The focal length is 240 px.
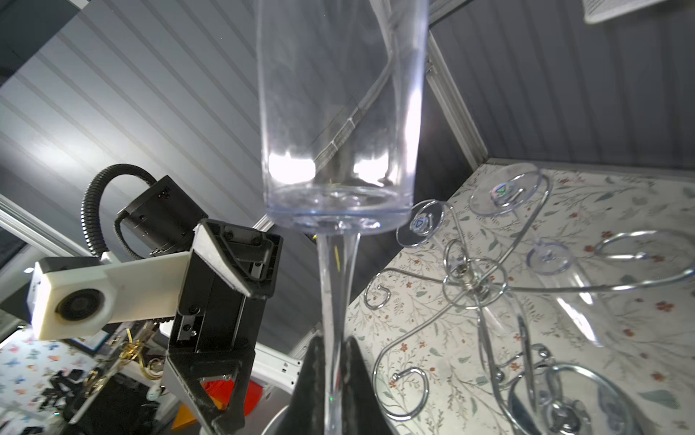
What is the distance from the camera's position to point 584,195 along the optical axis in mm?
539

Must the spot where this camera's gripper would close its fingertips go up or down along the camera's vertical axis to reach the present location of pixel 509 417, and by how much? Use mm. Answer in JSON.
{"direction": "down", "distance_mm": 238}

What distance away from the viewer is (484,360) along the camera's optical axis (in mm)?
459

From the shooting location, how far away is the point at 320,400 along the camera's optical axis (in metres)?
0.06

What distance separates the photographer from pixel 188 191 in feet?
2.07

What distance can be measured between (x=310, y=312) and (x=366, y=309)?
0.20 meters

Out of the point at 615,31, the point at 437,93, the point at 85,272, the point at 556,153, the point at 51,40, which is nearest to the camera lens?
the point at 85,272

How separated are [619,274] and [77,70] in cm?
110.3

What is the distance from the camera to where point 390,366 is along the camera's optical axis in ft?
1.88

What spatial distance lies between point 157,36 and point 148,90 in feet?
0.36

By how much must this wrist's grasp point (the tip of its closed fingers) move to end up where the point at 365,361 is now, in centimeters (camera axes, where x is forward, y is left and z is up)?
(52.7, -8.0, -30.8)

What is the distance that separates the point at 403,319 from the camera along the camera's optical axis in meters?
0.63

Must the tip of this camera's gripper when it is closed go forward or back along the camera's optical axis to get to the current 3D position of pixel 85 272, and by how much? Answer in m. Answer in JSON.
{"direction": "forward", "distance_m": 0.055}

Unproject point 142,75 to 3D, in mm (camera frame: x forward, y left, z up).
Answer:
(549, 434, 289)

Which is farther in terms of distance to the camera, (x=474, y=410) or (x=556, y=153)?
(x=556, y=153)

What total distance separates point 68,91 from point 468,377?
98.1 cm

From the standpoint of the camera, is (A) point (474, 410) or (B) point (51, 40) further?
(B) point (51, 40)

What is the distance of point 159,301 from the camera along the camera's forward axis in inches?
7.30

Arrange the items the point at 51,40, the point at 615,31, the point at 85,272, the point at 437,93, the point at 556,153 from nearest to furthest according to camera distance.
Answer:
1. the point at 85,272
2. the point at 615,31
3. the point at 51,40
4. the point at 556,153
5. the point at 437,93

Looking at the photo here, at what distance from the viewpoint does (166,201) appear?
0.24 m

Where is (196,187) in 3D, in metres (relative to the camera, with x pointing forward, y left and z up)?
(0.635, 0.360, 0.061)

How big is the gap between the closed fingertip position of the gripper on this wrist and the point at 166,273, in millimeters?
156

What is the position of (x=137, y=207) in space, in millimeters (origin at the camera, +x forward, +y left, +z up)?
(224, 182, 4)

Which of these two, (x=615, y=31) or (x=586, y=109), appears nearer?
(x=615, y=31)

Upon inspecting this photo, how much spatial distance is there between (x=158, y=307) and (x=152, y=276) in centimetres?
2.5

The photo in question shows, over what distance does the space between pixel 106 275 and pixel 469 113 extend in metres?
0.93

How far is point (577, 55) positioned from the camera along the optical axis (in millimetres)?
472
